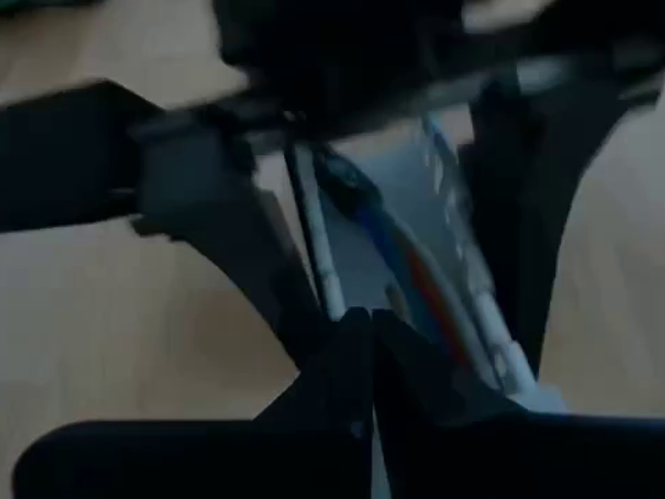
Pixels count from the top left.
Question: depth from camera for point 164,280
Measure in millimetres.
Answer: around 181 mm

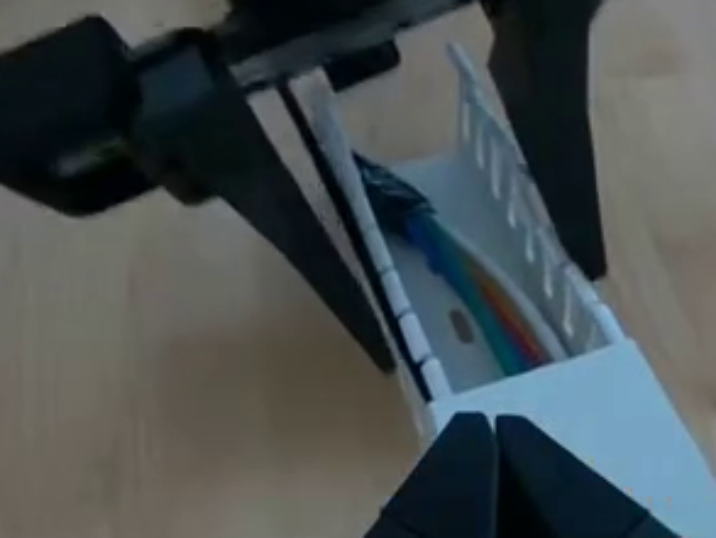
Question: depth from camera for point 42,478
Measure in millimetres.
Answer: around 224 mm

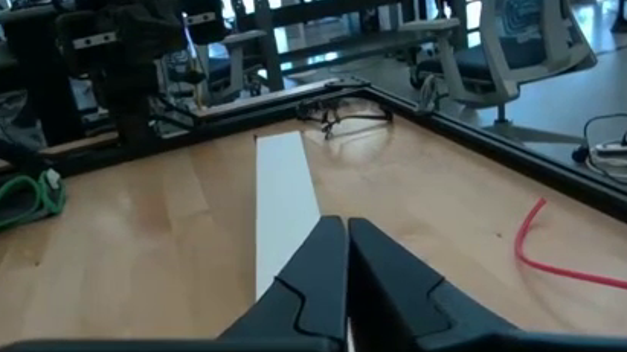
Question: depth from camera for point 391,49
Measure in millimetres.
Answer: around 3201 mm

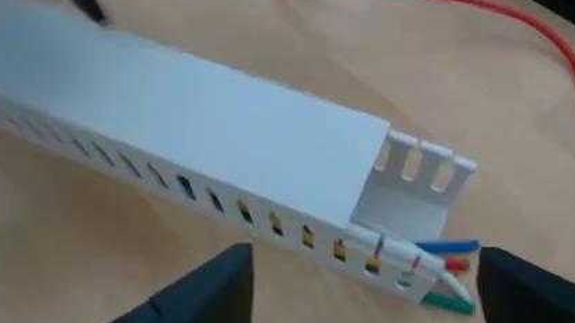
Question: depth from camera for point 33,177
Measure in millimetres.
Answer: around 226 mm

